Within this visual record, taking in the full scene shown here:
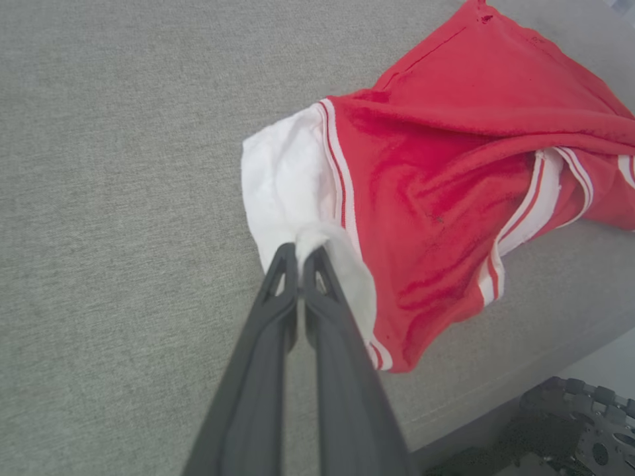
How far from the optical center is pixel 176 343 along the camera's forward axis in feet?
0.55

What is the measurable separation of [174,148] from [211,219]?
54mm

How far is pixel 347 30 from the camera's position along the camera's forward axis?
0.28 meters

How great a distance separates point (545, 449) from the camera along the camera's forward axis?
1.370 feet

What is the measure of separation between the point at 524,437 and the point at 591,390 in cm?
11.3

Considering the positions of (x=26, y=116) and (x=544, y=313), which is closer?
(x=26, y=116)

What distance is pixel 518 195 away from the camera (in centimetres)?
22.9

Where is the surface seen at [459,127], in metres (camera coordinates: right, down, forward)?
(0.101, -0.079, 0.227)

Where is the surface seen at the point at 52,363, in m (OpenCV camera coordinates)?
(-0.129, 0.061, 0.155)

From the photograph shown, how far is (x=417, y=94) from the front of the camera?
259 millimetres

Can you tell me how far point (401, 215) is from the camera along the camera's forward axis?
20.9cm

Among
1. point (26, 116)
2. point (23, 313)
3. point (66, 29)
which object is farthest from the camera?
point (66, 29)

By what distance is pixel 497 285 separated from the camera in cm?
17.9

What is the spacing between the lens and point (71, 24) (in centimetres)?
23.0

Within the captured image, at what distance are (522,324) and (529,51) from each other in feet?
0.91

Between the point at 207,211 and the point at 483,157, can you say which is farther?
the point at 483,157

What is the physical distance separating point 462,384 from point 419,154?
15.8cm

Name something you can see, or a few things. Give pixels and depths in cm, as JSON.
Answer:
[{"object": "robot wheel", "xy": [603, 430], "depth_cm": 40.2}]
